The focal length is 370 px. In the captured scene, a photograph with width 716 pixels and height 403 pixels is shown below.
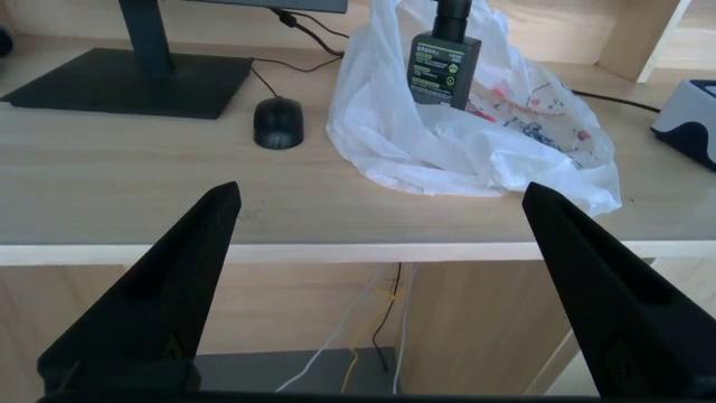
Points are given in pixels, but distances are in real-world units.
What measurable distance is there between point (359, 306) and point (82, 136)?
812 mm

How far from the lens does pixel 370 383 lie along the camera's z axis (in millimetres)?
1114

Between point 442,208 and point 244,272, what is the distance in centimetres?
76.0

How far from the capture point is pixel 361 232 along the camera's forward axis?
0.279m

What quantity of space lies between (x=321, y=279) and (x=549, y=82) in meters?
0.719

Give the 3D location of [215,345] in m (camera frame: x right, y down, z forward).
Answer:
(-0.450, 0.428, 1.152)

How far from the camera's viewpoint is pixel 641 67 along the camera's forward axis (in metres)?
0.633

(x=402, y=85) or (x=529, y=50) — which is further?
(x=529, y=50)

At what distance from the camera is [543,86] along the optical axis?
1.500ft

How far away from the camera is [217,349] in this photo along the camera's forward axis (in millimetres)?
1165

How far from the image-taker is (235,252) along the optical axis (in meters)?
0.262

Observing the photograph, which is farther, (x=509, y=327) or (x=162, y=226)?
(x=509, y=327)

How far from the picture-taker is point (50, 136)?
355mm

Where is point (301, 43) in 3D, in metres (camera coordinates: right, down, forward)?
(-0.100, -0.287, 0.638)

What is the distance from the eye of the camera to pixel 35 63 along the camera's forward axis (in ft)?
1.623

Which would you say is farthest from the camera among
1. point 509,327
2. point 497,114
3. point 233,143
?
point 509,327

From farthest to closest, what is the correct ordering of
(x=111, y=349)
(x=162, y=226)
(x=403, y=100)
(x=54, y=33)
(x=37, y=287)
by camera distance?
(x=37, y=287) → (x=54, y=33) → (x=403, y=100) → (x=162, y=226) → (x=111, y=349)

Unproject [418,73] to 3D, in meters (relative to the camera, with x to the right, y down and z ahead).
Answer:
(0.063, -0.142, 0.388)

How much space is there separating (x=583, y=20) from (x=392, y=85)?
551mm

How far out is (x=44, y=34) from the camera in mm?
586

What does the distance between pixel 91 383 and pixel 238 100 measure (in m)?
0.439

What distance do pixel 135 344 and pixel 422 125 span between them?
27.8 cm

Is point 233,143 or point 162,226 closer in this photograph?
point 162,226
